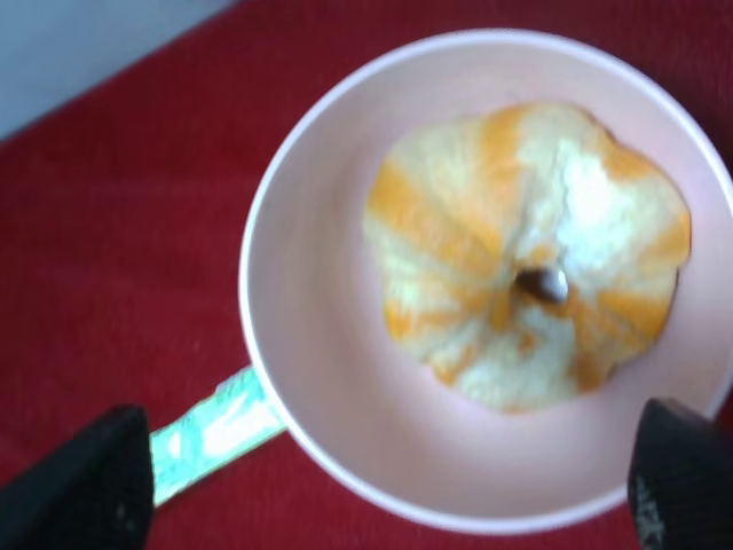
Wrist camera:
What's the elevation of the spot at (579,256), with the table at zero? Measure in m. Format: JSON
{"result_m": 0.044}

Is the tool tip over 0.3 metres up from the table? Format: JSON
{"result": false}

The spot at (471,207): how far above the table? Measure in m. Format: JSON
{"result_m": 0.055}

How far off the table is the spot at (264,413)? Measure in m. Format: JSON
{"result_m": 0.016}

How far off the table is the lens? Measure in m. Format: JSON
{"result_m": 0.280}

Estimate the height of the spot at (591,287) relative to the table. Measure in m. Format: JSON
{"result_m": 0.041}

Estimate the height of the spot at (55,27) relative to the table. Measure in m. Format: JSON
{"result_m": 0.037}

